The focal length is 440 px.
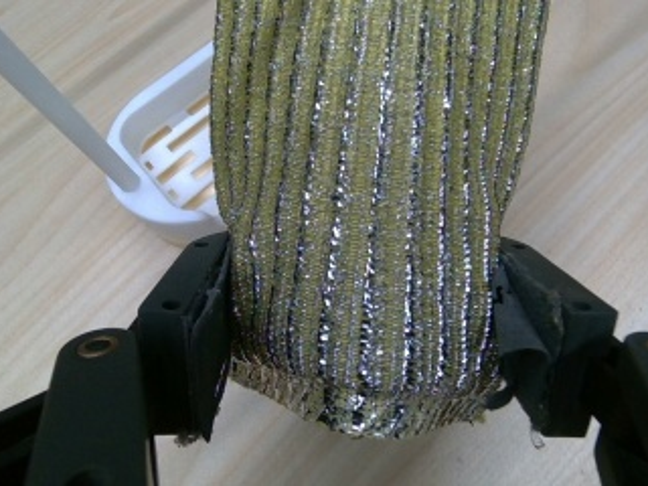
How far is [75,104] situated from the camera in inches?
8.16

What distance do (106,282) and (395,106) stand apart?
14.5cm

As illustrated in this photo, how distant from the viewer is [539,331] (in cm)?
7.5

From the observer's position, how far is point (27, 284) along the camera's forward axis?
176mm

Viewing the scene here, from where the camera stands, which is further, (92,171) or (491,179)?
(92,171)

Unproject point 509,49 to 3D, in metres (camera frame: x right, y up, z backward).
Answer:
(0.032, 0.034, -0.077)

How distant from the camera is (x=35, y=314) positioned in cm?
17.0

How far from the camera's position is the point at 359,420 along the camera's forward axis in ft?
0.260

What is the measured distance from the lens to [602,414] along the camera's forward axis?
69 mm

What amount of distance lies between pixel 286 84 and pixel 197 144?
11.1 centimetres

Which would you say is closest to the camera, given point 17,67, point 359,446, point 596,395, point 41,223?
point 596,395

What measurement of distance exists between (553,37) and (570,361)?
0.173 metres

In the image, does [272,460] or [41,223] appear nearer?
[272,460]

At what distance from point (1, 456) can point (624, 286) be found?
0.172 m

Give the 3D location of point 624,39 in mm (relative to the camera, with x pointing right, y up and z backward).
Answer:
(127, 86, -186)

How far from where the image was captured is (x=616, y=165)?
0.544 ft

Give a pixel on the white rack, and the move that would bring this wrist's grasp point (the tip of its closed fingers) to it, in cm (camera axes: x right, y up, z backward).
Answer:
[163, 152], offset (-7.3, 4.4, -6.2)

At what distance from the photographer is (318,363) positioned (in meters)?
0.078
